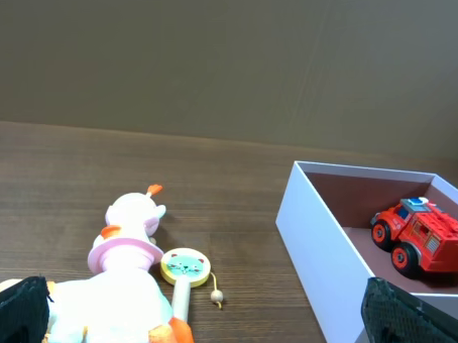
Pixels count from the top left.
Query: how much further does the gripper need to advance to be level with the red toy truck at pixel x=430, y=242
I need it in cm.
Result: approximately 20.5 cm
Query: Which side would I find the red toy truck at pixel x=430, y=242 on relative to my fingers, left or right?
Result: right
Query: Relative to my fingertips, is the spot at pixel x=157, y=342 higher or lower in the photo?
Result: lower
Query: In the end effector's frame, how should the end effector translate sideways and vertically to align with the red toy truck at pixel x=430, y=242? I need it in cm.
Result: right by 23.3 cm, down by 13.8 cm
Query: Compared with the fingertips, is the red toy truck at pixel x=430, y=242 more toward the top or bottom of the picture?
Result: top
